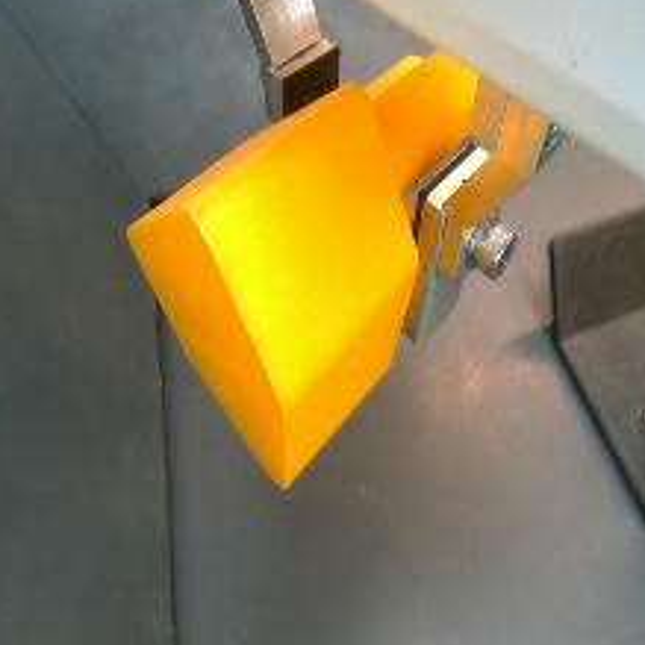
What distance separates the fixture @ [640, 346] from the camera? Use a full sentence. The fixture @ [640, 346] appears at a camera distance of 0.234 m.
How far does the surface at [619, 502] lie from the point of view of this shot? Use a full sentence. The depth of the surface at [619, 502] is 0.205 m.
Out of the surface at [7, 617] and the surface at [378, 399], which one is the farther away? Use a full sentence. From the camera's viewpoint, the farther of the surface at [7, 617] and the surface at [378, 399] is the surface at [378, 399].
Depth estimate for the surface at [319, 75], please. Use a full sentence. Judging by eye, the surface at [319, 75] is 0.150 m from the camera.
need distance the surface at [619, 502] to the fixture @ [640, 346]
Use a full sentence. From the surface at [619, 502] to the fixture @ [640, 346] it is 0.067 m.
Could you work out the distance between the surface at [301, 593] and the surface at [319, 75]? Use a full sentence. The Euclidean distance from the surface at [301, 593] to the surface at [319, 75] measures 0.153 m.
